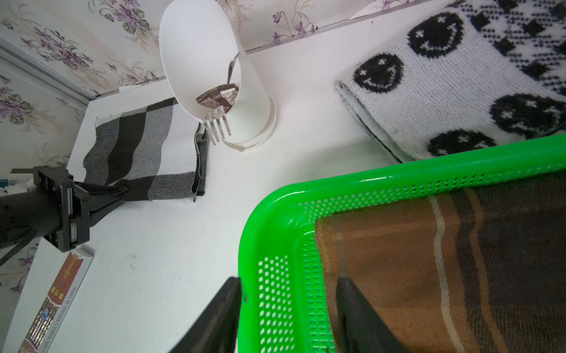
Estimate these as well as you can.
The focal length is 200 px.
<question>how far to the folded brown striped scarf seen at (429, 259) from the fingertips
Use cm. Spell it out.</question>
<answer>Twenty centimetres</answer>
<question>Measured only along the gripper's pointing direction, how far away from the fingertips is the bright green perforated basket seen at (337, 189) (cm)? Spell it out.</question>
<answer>Twelve centimetres</answer>
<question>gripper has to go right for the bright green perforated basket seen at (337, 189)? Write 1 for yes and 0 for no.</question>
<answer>1</answer>
